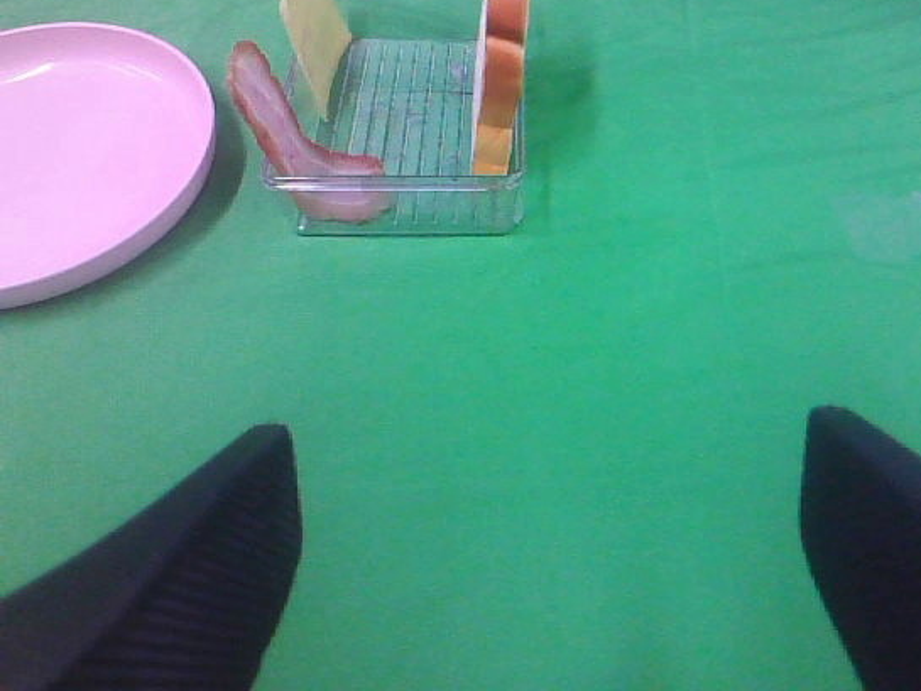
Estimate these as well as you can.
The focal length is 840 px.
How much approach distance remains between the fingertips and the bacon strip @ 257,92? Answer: about 32.5 cm
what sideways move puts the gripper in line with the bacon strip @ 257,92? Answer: 13.4 cm to the left
